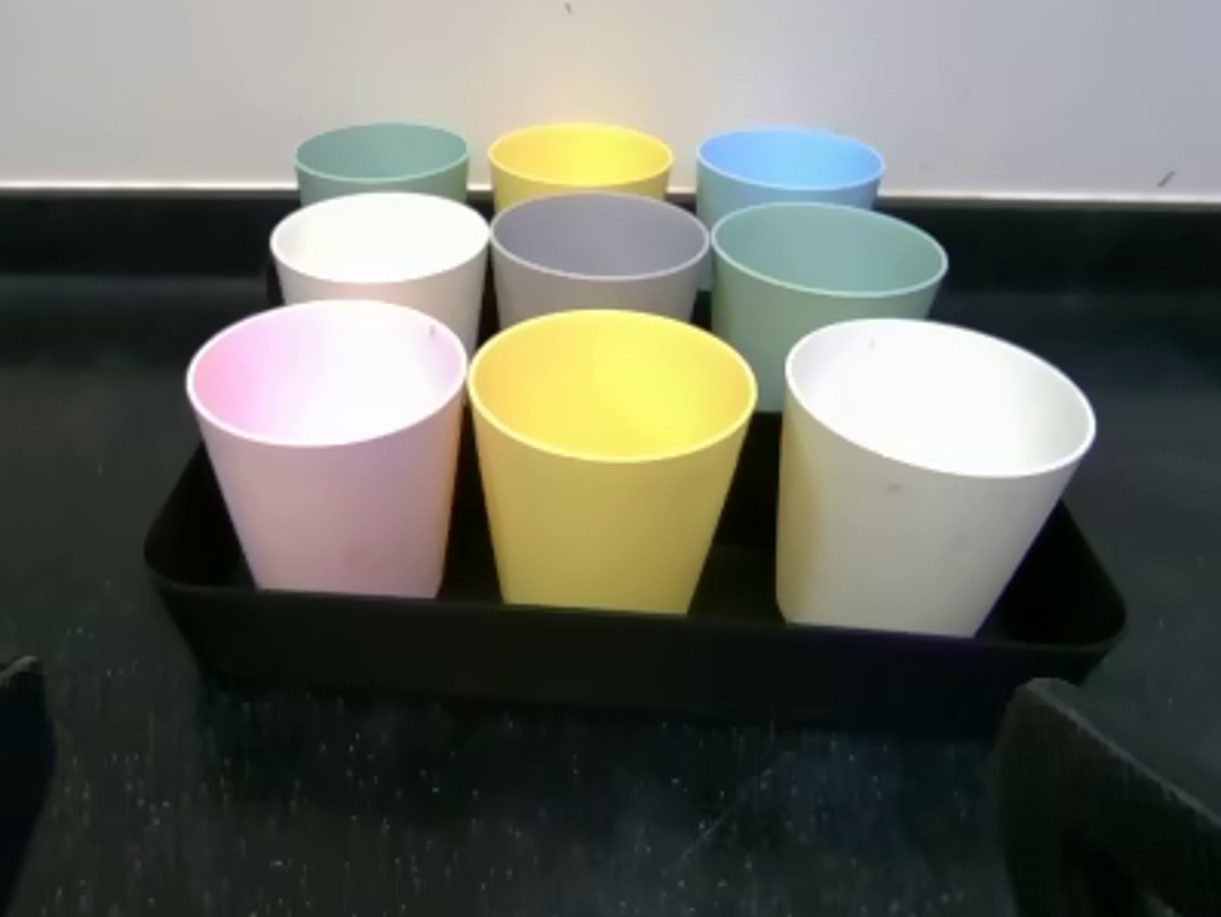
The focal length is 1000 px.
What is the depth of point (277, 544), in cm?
27.2
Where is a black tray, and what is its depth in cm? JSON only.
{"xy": [719, 663], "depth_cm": 27.3}
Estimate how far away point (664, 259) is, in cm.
37.2
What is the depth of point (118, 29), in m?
0.470
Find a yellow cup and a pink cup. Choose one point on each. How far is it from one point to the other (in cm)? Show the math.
Yellow cup: at (608, 387), depth: about 31.1 cm
Pink cup: at (323, 384), depth: about 30.7 cm
Difference across the image: about 8.8 cm
Depth difference = 31.1 - 30.7 = 0.4 cm
Distance = sqrt(difference across the image^2 + depth difference^2) = sqrt(8.8^2 + 0.4^2) = 8.8 cm
